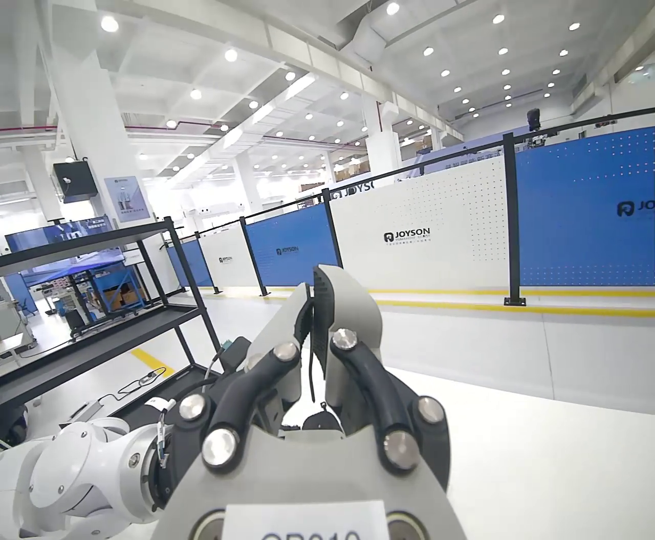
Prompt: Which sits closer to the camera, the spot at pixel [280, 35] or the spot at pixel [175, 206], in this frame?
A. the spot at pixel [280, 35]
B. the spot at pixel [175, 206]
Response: A.

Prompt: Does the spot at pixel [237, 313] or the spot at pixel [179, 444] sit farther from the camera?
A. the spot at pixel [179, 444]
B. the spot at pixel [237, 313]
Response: B.

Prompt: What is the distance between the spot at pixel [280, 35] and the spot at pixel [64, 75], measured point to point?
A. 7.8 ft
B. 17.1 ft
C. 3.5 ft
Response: A.

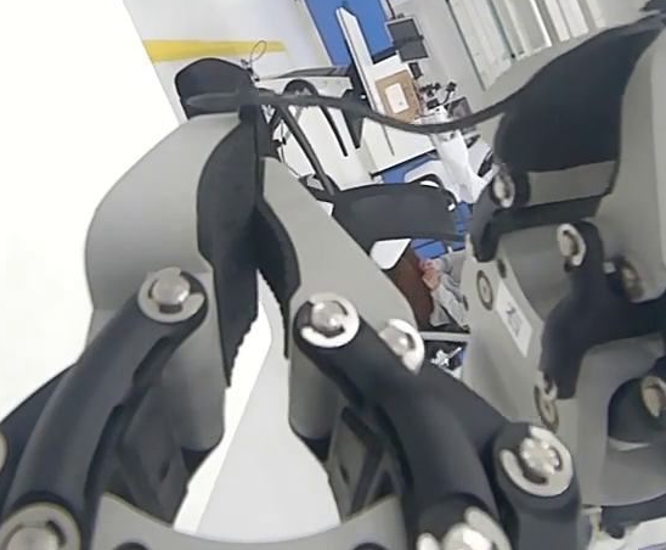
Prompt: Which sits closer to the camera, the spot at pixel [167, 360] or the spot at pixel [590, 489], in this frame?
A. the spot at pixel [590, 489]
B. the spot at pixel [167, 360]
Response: B.

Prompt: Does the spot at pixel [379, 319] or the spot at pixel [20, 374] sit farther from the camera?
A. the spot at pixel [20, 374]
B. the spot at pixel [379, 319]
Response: A.

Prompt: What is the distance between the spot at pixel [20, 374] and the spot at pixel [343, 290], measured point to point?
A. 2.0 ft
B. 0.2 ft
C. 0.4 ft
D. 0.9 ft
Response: D.

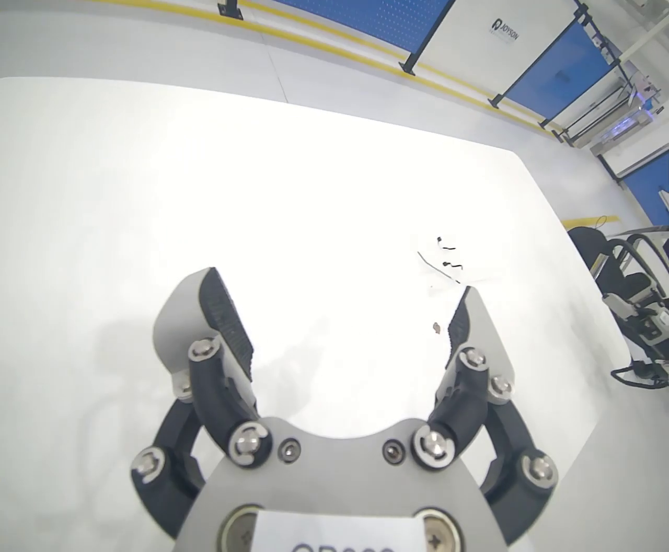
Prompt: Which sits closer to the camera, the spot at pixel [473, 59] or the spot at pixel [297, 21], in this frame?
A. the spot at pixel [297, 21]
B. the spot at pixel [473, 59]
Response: A.

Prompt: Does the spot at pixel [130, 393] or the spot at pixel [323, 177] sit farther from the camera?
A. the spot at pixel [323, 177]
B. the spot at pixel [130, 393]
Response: A.

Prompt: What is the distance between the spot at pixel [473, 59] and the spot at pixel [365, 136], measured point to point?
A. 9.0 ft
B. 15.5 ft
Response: A.

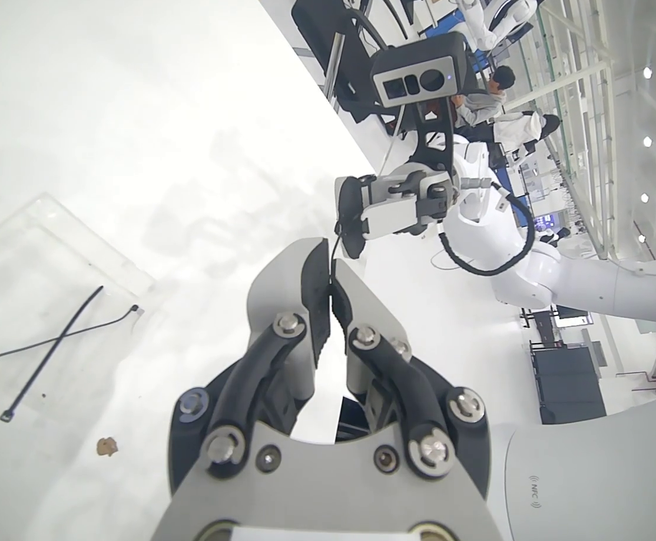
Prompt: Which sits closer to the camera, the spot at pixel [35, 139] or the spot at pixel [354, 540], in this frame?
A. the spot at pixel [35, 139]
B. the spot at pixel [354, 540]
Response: B.

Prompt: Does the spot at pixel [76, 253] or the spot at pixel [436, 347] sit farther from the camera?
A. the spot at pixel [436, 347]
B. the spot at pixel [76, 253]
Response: A.

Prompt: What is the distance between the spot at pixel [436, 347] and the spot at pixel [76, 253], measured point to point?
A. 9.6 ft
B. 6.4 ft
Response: A.

